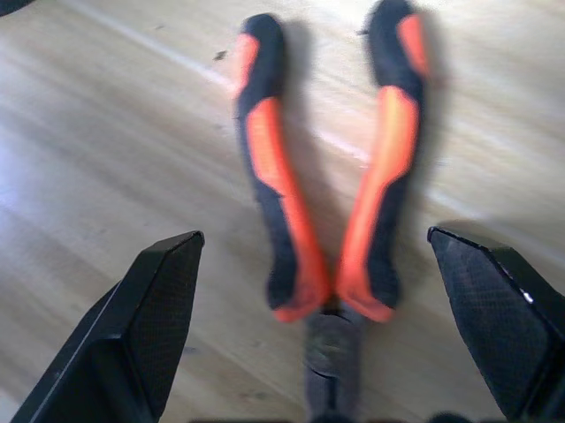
what is distance of the point at column 146, row 286 to the camera
Reply in plain English.
Answer:
Approximately 0.068 meters.
what is distance of the point at column 303, row 269 to the camera
Reply in plain English.
Answer:
Approximately 0.098 meters.
what is distance of the pliers at pixel column 377, row 188 to the camera
Reply in plain English.
Answer:
Approximately 0.099 meters.
what is distance of the point at column 295, row 182 to the camera
Reply in plain English.
Answer:
Approximately 0.116 meters.
what is distance of the point at column 278, row 406 to the camera
Reply in plain English.
Answer:
Approximately 0.107 meters.
what is distance of the point at column 505, row 351 to the camera
Reply in plain English.
Answer:
Approximately 0.070 meters.
Judging from the image, how far is the pliers at pixel column 377, row 188 from the point at column 146, row 286? Reply in plain English.
Answer:
approx 0.065 meters
